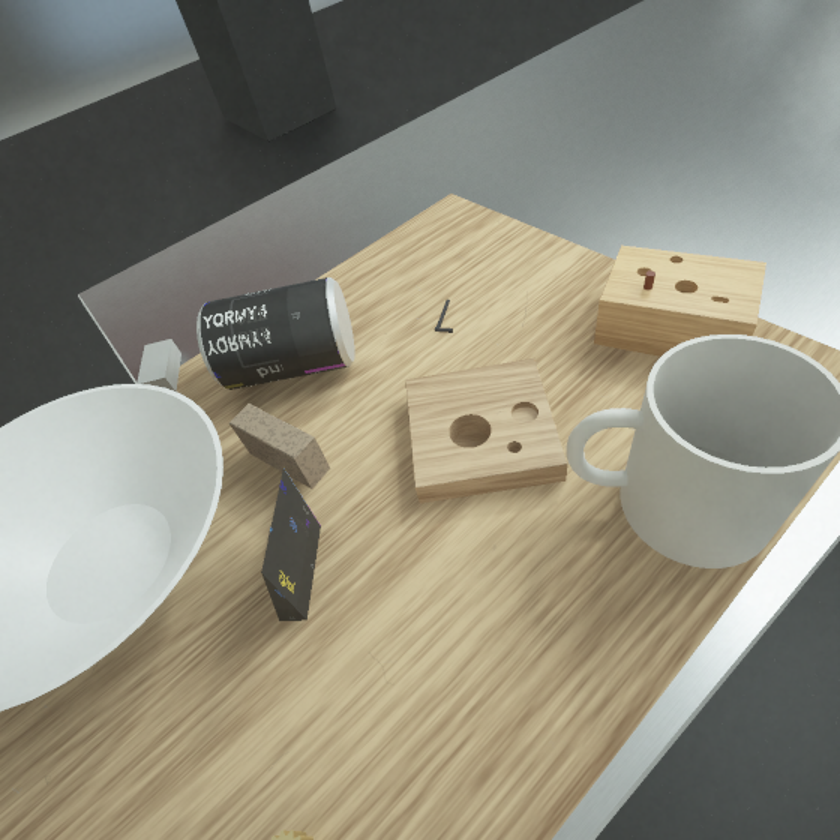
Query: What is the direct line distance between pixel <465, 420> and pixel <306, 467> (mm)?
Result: approximately 117mm
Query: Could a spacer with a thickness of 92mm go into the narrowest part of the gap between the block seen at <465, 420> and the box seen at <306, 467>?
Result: no
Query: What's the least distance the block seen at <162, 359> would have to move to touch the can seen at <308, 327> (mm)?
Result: approximately 54mm
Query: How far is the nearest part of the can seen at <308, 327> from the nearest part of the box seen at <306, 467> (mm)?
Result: approximately 37mm
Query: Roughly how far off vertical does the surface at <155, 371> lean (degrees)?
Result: approximately 89°
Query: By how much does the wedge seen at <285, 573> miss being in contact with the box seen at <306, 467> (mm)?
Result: approximately 29mm
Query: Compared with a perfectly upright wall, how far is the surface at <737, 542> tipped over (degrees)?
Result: approximately 0°
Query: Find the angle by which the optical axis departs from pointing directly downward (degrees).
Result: approximately 40°
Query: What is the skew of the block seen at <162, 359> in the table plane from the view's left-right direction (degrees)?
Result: approximately 79°
